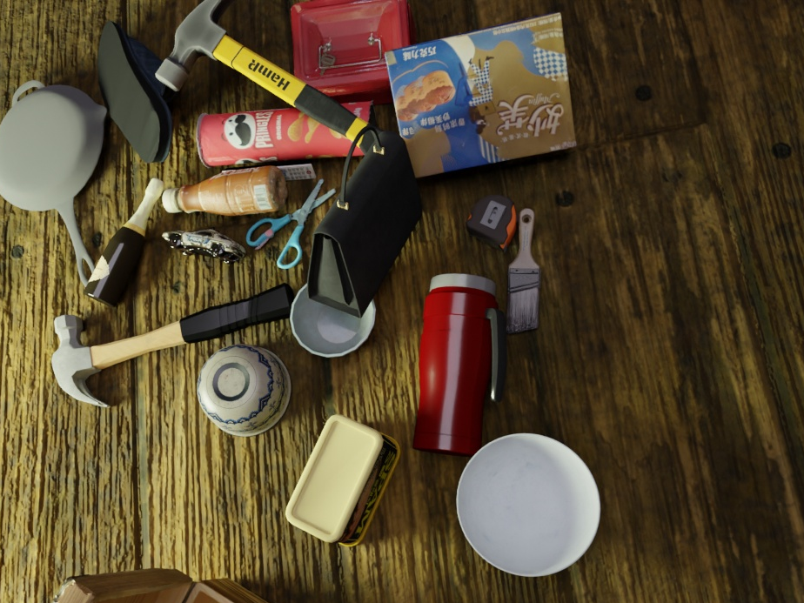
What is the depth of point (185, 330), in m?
1.010
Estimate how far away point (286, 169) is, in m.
1.061
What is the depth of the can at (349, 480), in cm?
89.3
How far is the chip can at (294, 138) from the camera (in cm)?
105.1
